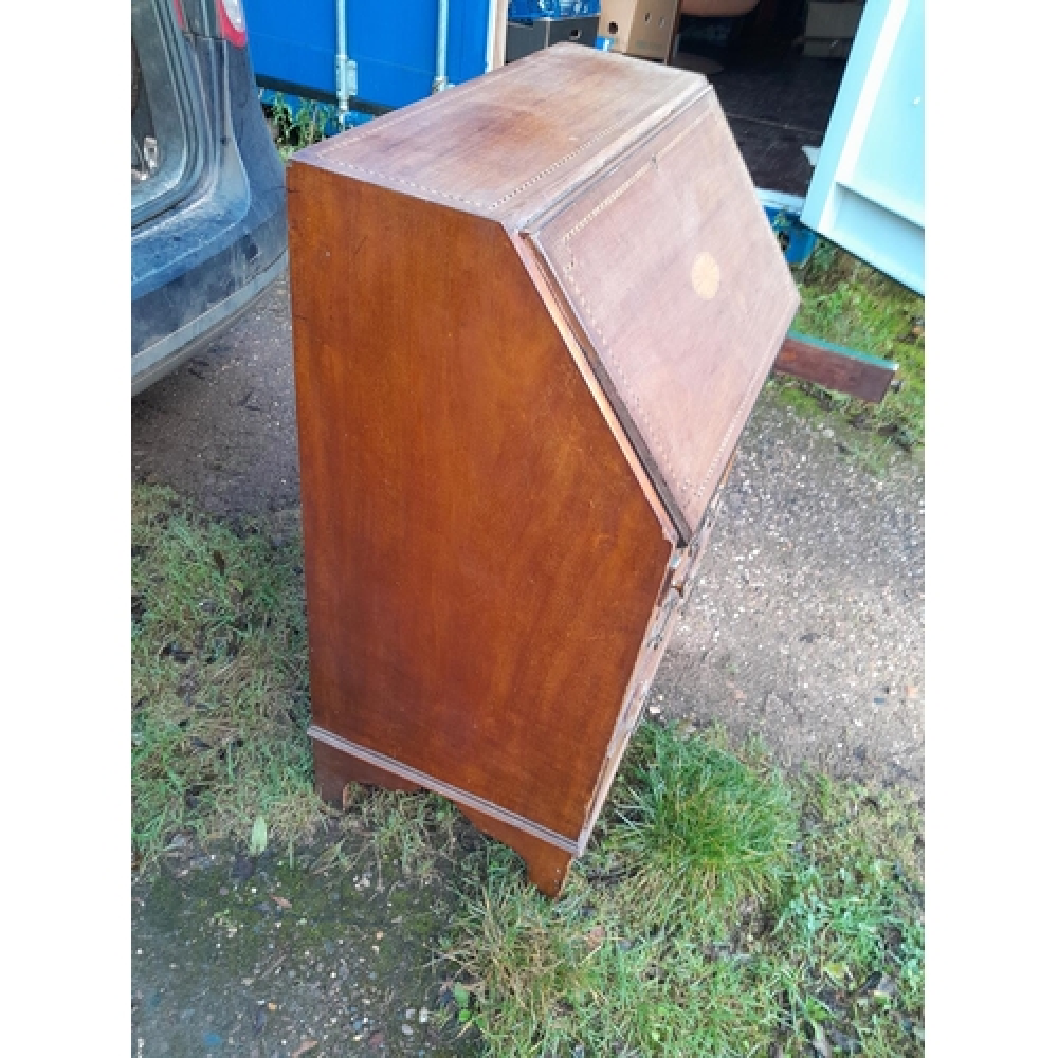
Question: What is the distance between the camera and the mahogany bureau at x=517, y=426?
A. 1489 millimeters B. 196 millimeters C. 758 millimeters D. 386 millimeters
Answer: A

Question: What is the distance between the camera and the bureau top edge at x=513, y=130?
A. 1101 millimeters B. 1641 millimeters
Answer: B

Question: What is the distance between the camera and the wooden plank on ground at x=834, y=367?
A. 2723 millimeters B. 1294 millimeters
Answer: A

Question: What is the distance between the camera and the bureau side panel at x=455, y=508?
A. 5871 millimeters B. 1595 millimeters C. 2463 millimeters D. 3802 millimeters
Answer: B

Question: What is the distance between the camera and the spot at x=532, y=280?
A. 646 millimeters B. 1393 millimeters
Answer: B

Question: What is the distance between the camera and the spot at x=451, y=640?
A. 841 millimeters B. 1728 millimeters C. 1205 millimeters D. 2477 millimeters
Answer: B

